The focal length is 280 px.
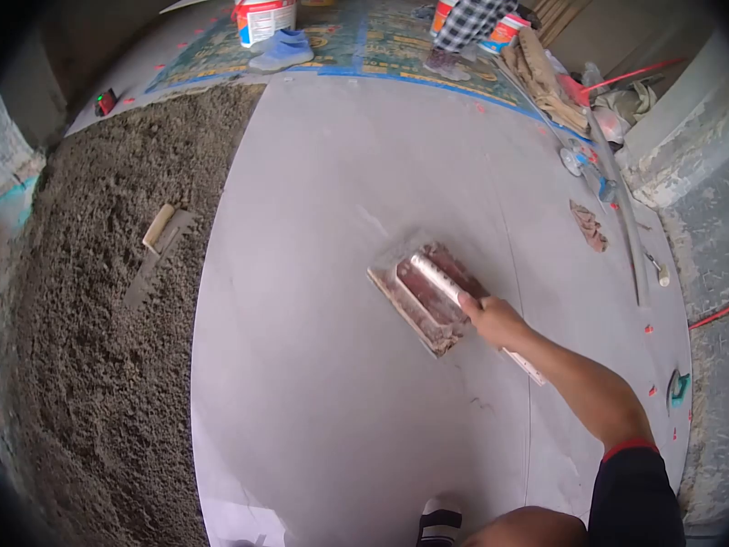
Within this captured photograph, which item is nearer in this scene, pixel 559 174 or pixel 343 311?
pixel 343 311

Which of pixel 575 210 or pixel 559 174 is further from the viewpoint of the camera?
pixel 559 174

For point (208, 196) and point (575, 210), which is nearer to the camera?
point (208, 196)

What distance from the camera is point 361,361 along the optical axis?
1.720ft

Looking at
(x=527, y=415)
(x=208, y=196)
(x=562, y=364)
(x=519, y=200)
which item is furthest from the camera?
(x=519, y=200)

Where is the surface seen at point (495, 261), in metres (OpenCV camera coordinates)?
(0.324, -0.030, 0.643)

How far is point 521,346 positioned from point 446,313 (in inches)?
6.25

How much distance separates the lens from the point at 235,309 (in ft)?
1.727

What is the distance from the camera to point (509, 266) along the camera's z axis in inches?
25.28

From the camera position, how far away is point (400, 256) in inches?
21.57

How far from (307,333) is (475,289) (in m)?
0.334

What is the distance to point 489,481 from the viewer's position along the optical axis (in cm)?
44.9

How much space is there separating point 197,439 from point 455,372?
55.7 centimetres

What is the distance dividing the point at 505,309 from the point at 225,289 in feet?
1.749

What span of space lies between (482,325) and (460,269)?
0.507ft

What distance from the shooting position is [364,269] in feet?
1.884

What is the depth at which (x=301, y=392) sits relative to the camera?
0.493 metres

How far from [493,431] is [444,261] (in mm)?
395

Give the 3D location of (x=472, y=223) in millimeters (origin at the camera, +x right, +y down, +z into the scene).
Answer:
(279, -132, 682)

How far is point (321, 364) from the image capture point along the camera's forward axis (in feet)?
1.687

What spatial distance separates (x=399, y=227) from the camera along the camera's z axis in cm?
64.4

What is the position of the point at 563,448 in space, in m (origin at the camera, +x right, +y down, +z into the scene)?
(0.518, 0.458, 0.489)

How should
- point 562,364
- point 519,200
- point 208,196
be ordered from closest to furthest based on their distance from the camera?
point 562,364 → point 208,196 → point 519,200
